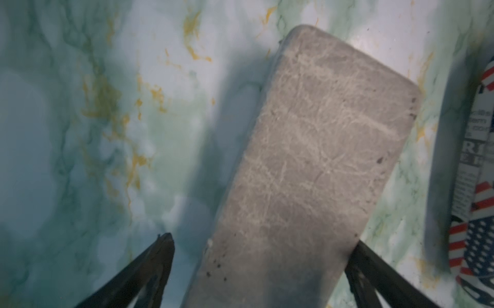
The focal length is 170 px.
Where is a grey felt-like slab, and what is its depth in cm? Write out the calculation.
Position in the image: (340, 107)
Edges: (239, 163), (371, 212)
Size in pixels = √((371 − 239)² + (212 − 163)²) = 141 px
Physical size ≈ 5.9 cm
Depth = focal length × physical size / size in pixels = 170 × 5.9 / 141 = 7.1 cm
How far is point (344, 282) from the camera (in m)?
0.124
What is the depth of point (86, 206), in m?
0.099
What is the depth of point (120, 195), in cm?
10.0
